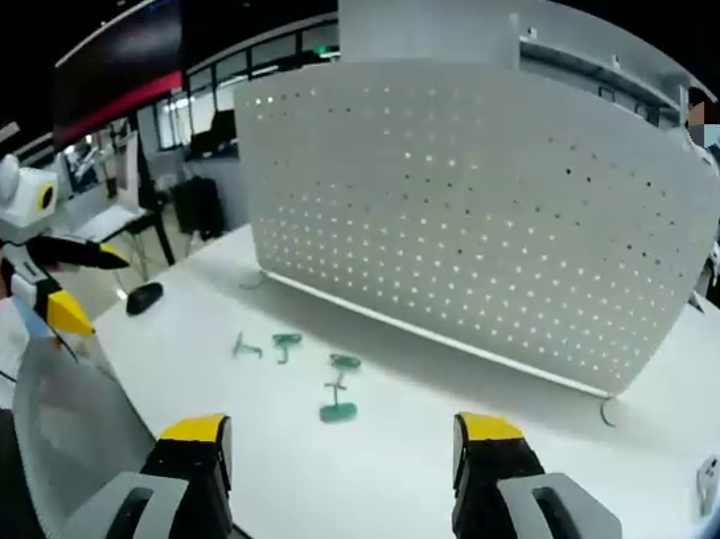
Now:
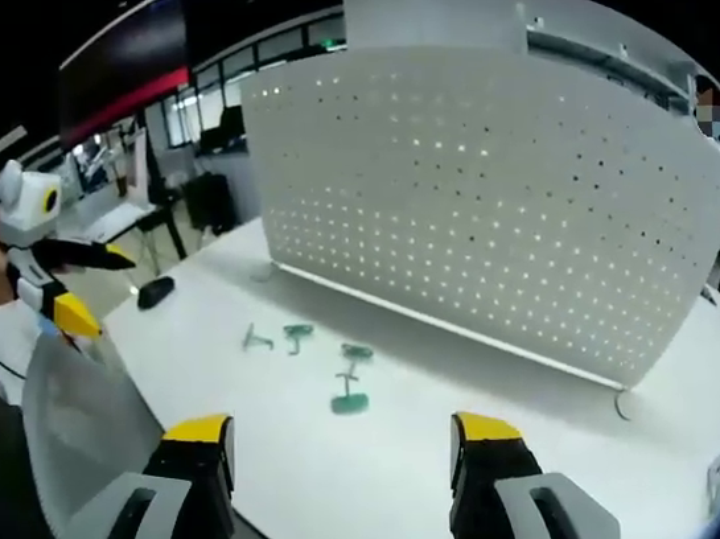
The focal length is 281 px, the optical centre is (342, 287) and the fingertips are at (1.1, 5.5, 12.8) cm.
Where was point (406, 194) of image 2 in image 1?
[395, 207]
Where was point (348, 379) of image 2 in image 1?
[336, 388]
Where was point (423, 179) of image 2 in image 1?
[413, 192]
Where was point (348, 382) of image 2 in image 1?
[336, 391]
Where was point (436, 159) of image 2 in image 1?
[426, 172]
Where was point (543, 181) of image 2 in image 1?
[531, 196]
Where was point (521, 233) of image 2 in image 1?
[508, 246]
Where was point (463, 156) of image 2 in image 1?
[452, 170]
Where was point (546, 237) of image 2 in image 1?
[533, 250]
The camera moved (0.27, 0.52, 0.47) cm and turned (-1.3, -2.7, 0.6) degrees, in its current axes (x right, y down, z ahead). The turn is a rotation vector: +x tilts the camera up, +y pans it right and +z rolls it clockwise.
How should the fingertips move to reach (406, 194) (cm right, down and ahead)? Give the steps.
Same point in image 1: (395, 207)
Lens distortion: small
Corrected for the turn = (395, 207) rotated by (1.3, 2.7, -0.6) degrees = (408, 199)
Parallax in y = 199 - 194 = 5 px, too small to triangulate
Depth ≈ 32.1 cm
Right of the camera ≈ 7.8 cm
Down from the camera ≈ -11.2 cm
From the fingertips = (right, down, depth) - fingertips = (7.8, -11.2, 32.1) - (1.1, 5.5, 12.8) = (6.7, -16.7, 19.3) cm
Is that point where the fingertips would close? no
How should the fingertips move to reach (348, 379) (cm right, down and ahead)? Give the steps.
Same point in image 1: (336, 388)
Lens distortion: small
Corrected for the turn = (336, 388) rotated by (1.3, 2.7, -0.6) degrees = (350, 381)
Parallax in x = 350 - 348 = 2 px, too small to triangulate
Depth ≈ 34.2 cm
Right of the camera ≈ 0.7 cm
Down from the camera ≈ 11.6 cm
From the fingertips = (right, down, depth) - fingertips = (0.7, 11.6, 34.2) - (1.1, 5.5, 12.8) = (-0.4, 6.1, 21.4) cm
Is that point where the fingertips would close? no
